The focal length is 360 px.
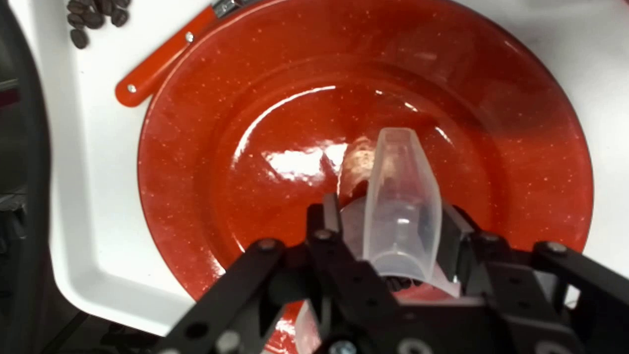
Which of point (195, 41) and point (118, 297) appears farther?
point (118, 297)

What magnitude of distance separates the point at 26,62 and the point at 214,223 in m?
0.148

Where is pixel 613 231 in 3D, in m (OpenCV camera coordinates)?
(0.176, 0.032, 0.215)

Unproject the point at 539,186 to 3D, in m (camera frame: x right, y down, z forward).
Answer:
(0.116, 0.005, 0.188)

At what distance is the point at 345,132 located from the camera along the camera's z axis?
8.32 inches

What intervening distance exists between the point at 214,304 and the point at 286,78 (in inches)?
5.38

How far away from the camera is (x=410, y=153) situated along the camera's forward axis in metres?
0.172

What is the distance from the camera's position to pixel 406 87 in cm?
19.0

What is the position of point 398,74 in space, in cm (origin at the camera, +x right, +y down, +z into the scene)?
(4.3, -5.2, 18.6)

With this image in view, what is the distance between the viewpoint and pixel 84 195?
0.273 m

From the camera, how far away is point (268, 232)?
0.253 metres

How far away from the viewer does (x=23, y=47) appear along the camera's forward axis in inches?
8.38

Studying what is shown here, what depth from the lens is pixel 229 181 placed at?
240 millimetres

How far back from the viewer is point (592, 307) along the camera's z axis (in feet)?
0.342

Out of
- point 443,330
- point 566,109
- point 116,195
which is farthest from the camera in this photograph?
point 116,195

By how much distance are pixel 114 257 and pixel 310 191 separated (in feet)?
0.610

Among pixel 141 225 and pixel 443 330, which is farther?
pixel 141 225

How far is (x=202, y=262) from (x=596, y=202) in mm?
252

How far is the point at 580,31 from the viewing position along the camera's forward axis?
17.4 cm

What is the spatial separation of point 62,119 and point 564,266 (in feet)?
0.911

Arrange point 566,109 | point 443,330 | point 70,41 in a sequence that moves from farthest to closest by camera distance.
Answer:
1. point 70,41
2. point 566,109
3. point 443,330

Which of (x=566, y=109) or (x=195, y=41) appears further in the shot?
(x=195, y=41)

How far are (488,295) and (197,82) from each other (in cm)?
17.3
